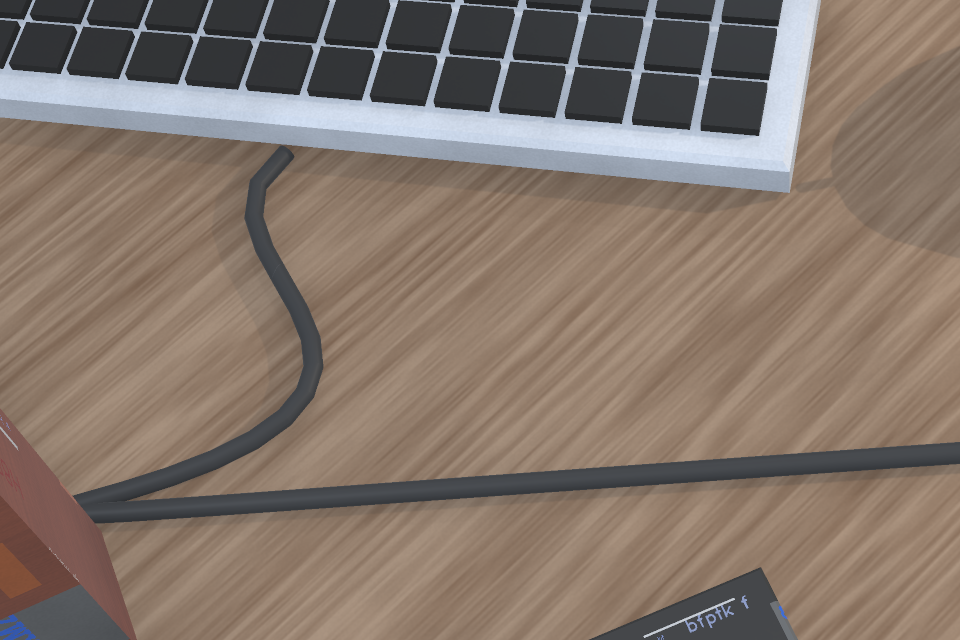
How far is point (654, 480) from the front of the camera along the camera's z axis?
0.458 m

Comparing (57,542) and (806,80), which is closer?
(57,542)

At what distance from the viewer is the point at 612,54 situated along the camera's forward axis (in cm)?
51.1

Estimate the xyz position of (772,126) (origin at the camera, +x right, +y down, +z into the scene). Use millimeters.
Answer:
(80, -53, 494)

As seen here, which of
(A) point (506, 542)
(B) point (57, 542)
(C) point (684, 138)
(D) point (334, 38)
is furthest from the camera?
(D) point (334, 38)

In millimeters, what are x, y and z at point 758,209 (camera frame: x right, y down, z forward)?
(77, -30, 498)

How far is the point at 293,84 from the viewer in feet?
1.716

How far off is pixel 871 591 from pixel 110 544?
0.642 feet

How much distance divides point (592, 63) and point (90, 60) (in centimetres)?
15.0

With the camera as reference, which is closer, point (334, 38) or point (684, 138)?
point (684, 138)

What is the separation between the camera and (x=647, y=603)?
0.446m

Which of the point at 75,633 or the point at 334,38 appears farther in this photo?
the point at 334,38

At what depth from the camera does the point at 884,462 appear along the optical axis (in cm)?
45.0

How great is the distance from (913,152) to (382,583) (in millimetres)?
188

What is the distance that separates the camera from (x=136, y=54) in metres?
0.538

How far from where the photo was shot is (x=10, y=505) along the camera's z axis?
1.259 feet

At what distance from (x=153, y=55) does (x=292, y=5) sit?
1.72 inches

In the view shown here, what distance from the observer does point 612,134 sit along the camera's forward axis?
501 mm

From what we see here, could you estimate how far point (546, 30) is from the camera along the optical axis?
0.519 meters

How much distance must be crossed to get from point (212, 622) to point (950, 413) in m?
0.195

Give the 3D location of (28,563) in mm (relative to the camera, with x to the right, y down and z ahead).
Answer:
(-101, 54, 404)

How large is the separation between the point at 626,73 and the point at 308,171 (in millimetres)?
97

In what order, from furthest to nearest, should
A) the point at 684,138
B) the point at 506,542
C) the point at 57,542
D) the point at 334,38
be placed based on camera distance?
the point at 334,38, the point at 684,138, the point at 506,542, the point at 57,542
